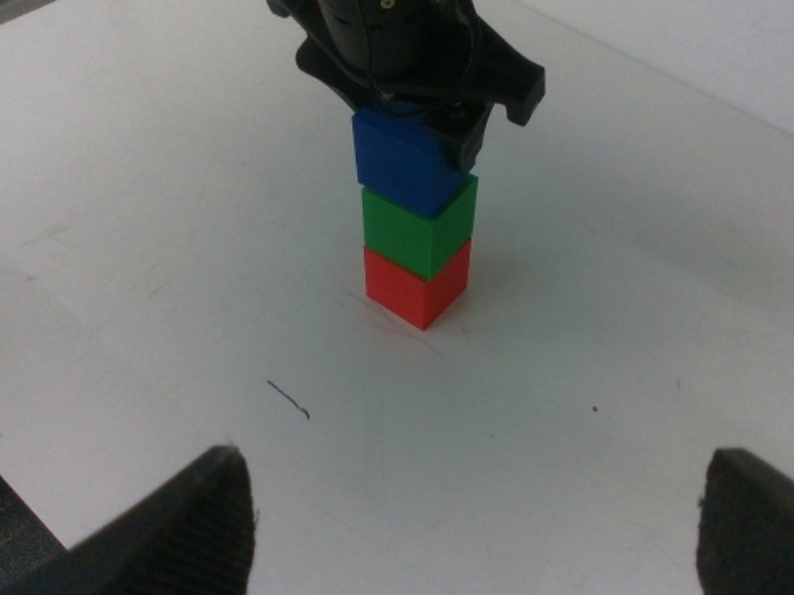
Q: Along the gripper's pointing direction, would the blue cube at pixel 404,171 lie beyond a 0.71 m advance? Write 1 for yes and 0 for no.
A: 0
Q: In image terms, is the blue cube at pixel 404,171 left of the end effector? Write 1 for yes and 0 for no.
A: 1
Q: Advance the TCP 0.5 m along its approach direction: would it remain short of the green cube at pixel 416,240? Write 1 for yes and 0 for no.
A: 0
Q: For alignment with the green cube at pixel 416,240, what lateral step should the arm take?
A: Left by 0.022 m.
